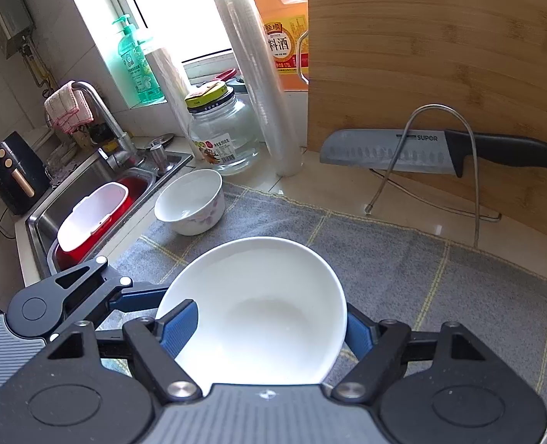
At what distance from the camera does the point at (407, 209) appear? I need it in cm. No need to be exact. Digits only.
33
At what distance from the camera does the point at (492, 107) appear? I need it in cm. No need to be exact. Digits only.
20
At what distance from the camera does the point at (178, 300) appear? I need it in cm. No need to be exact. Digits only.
15
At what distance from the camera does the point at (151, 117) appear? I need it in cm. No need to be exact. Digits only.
73
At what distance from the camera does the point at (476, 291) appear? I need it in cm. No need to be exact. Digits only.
23
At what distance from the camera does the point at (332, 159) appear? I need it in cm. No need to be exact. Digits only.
36
